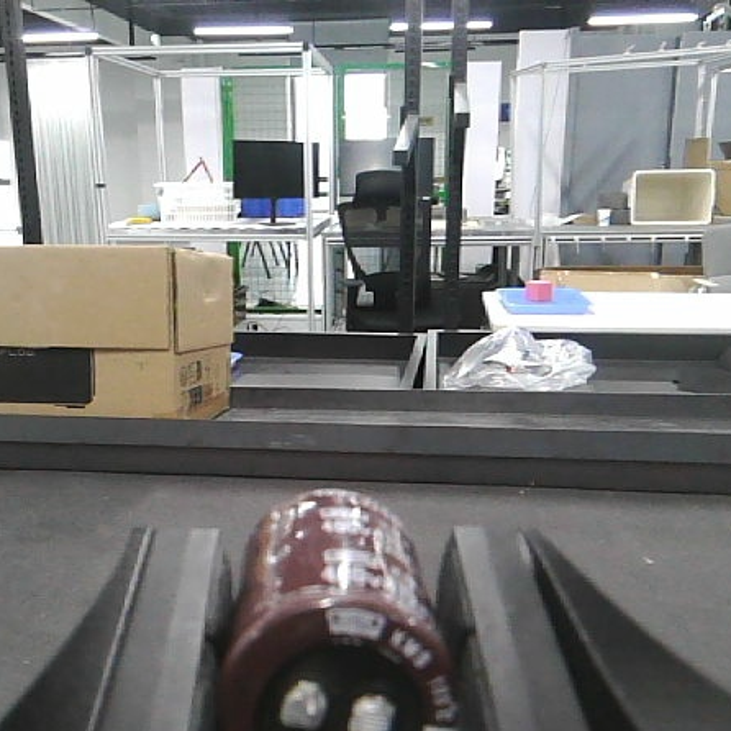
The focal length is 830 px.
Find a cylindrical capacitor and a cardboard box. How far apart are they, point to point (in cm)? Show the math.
Cylindrical capacitor: pixel (335, 597), depth ≈ 9.8 cm
Cardboard box: pixel (33, 328), depth ≈ 103.3 cm
Offset across the image ≈ 38.0 cm
Depth offset = 103.3 - 9.8 = 93.5 cm
Distance = √(offset across the image² + depth offset²) = √(38.0² + 93.5²) = 100.9 cm
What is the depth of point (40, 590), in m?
0.768
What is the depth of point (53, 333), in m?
1.030
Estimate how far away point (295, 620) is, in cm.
9.5
